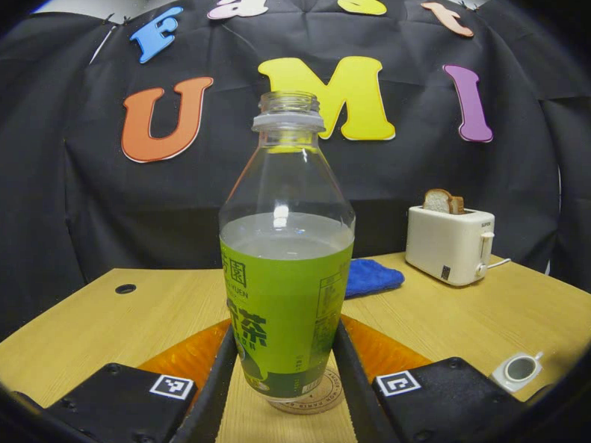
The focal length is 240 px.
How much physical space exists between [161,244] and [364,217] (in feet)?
1.670

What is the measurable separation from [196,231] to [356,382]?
52.5 centimetres

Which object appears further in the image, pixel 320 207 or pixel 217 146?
pixel 217 146

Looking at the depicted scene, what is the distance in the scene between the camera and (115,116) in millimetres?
474

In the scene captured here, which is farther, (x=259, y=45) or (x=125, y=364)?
(x=259, y=45)

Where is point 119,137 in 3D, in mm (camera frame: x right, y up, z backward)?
(-486, 269, -482)

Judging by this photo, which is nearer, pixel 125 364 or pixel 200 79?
pixel 125 364

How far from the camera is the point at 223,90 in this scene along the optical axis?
0.482 meters

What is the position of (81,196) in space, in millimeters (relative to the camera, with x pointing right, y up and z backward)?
(-639, 84, -489)

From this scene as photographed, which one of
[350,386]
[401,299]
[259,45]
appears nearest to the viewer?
[350,386]

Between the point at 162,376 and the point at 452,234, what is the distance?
0.456 meters

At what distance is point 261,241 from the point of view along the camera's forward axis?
0.275 ft

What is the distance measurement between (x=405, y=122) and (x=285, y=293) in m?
0.590

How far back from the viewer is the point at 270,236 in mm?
84

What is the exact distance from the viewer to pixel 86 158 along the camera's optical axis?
46.6 centimetres

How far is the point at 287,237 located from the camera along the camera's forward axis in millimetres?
84

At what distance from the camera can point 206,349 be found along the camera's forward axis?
96 millimetres

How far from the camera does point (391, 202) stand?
1.730ft

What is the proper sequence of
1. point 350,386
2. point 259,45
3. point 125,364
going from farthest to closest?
point 259,45, point 125,364, point 350,386

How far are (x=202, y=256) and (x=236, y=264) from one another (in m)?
0.507

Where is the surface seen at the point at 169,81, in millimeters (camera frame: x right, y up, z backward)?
(-342, 447, -478)

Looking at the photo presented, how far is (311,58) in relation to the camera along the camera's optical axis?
0.467 meters

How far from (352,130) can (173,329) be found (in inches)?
22.37
